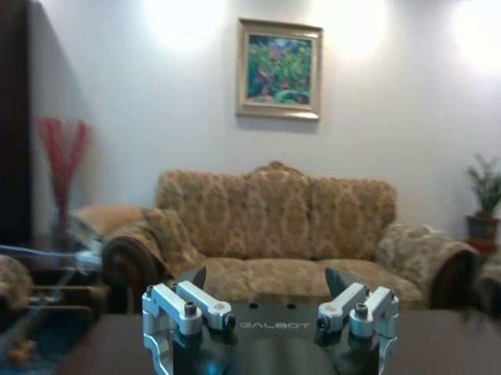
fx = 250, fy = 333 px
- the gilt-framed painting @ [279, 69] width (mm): 784
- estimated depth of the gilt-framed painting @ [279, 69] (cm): 237
